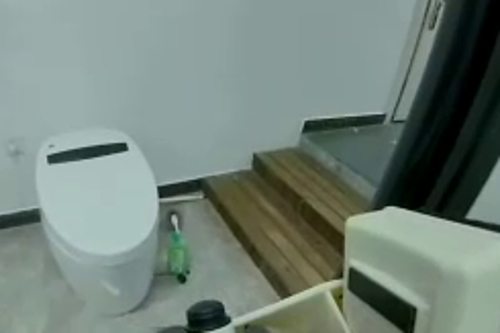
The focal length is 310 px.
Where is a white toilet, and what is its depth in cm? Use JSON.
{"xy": [98, 201], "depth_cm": 95.8}
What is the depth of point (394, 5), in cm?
176.3
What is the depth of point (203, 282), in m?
1.289
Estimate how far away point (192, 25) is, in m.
1.315
